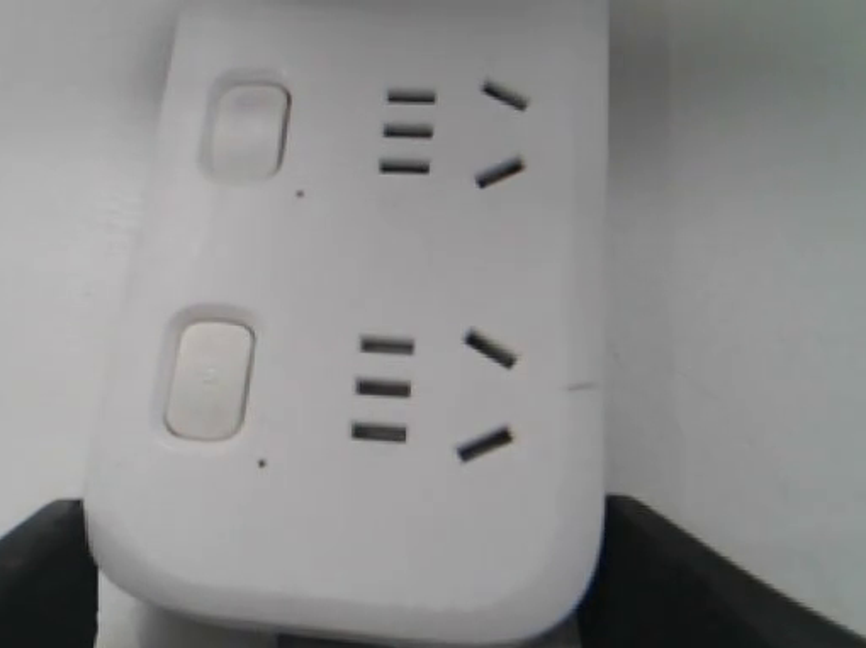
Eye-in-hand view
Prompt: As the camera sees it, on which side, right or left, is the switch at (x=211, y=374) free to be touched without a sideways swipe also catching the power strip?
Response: left

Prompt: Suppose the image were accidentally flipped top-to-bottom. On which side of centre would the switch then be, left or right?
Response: left

